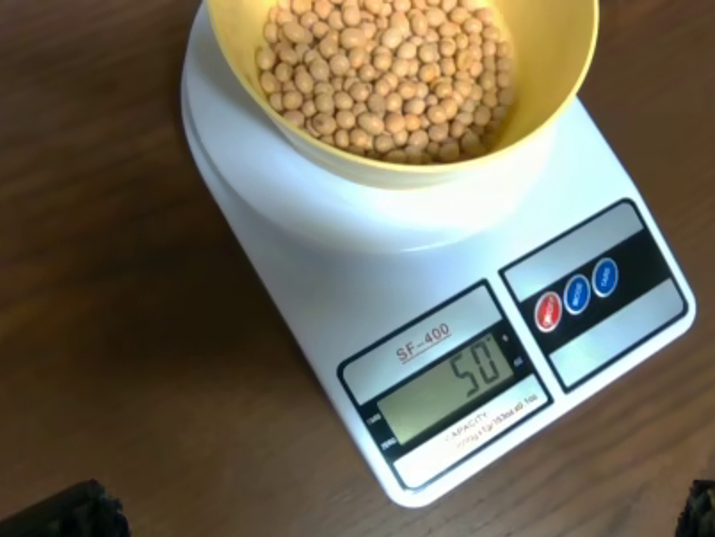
real length of the display located at column 468, row 374	5 cm
the pale yellow bowl located at column 545, row 34 to the display located at column 468, row 374 straight line	12 cm
the display located at column 468, row 374 - width	2 cm
the white digital scale located at column 477, row 294 depth estimate	22 cm
